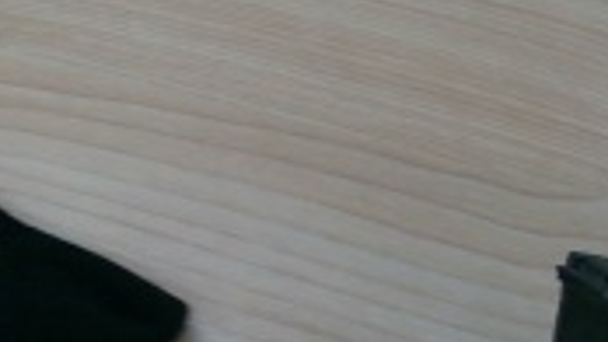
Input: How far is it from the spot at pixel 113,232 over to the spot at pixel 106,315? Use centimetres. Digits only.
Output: 2.5
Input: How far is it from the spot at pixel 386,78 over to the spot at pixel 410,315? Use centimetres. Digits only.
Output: 6.7
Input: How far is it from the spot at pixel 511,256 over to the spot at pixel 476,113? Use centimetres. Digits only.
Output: 4.1
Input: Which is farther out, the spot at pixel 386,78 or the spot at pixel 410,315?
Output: spot at pixel 386,78
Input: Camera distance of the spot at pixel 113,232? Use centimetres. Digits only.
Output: 16.7
